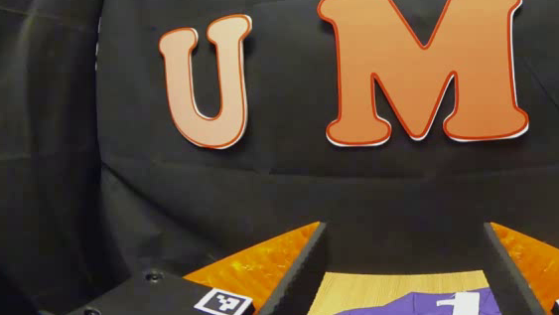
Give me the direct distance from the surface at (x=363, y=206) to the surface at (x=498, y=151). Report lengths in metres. It comes to 0.304 m.
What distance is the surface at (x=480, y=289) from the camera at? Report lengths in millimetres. The camera is 530 mm from the surface at (x=480, y=289).
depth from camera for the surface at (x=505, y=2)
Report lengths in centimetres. Close to 36.4 cm.
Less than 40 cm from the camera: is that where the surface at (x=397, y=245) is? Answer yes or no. no
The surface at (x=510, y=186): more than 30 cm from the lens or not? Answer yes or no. yes
